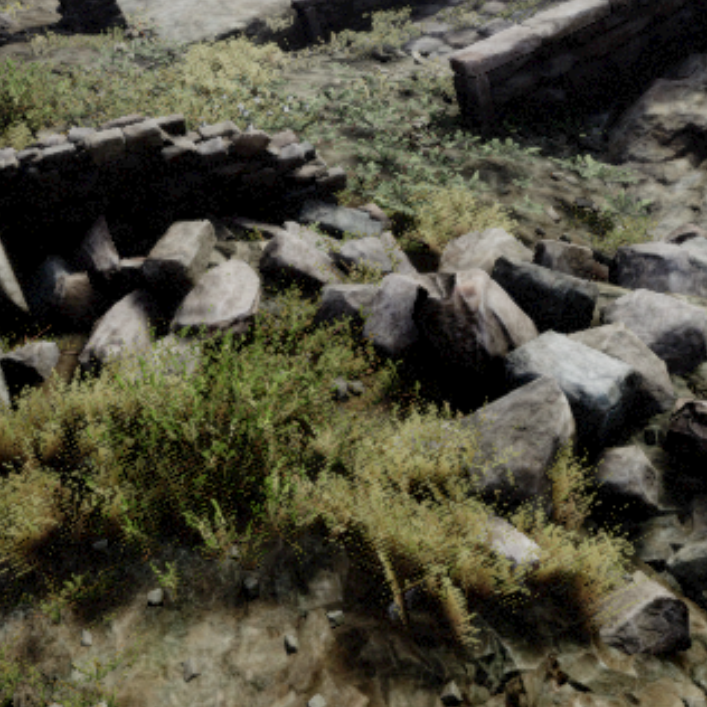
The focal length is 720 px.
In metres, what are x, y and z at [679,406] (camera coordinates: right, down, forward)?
(1.27, 0.16, 3.20)

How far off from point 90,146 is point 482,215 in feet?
8.29

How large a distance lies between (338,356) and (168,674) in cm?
156

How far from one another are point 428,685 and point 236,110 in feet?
15.5

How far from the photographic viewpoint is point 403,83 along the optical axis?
667cm

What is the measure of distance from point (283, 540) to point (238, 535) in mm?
167

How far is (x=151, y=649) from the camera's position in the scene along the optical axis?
96.5 inches

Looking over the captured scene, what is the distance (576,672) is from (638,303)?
5.94 feet

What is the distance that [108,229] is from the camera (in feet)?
12.4

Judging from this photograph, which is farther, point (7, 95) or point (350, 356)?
point (7, 95)

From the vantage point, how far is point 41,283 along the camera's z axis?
372 cm

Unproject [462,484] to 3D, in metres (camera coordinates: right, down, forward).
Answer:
(0.39, 0.47, 3.03)

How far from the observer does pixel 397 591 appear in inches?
96.1

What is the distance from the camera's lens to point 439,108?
20.7ft

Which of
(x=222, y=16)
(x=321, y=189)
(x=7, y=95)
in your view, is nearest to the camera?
(x=321, y=189)

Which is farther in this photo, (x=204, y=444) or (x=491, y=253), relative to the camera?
(x=491, y=253)

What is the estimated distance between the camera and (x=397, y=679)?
244 cm

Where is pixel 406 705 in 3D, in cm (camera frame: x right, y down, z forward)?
(12, 100, 238)

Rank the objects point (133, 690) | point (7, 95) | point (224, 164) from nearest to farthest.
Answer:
1. point (133, 690)
2. point (224, 164)
3. point (7, 95)

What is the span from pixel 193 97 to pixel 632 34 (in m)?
3.91

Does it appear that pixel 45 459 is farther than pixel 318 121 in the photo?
No

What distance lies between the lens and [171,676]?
7.86 ft

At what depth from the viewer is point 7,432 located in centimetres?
290
